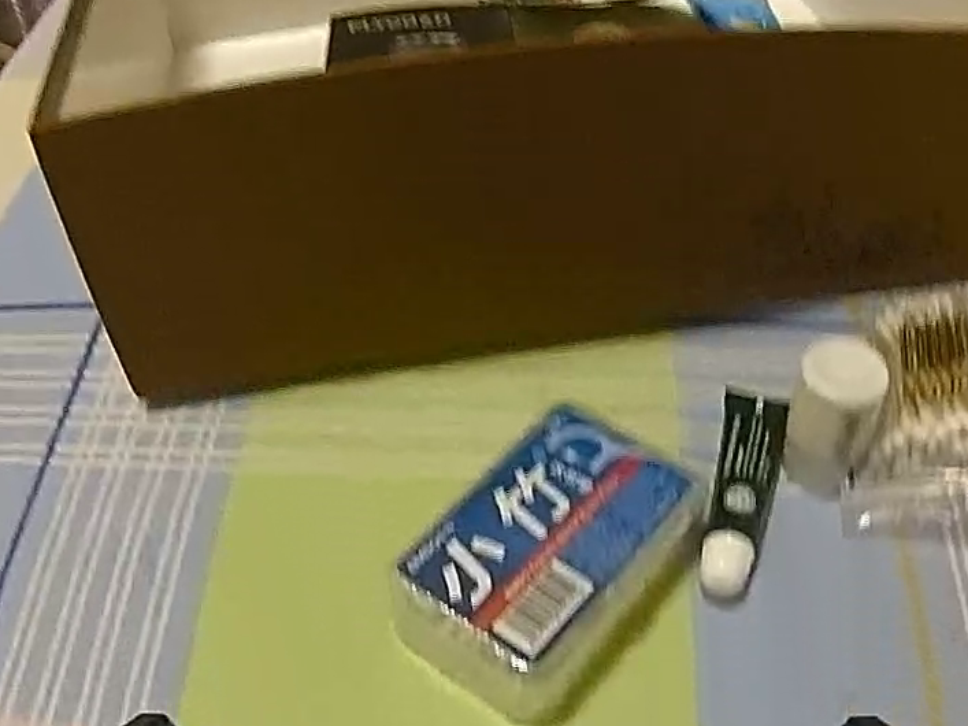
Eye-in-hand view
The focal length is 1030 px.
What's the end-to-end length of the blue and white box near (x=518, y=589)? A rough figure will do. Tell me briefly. Probably 8cm.
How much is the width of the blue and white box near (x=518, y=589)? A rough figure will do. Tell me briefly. Looks like 6cm.
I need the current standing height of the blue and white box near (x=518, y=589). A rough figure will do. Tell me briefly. It stands 3cm high.
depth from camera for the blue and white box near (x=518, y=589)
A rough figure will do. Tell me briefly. About 26cm from the camera.
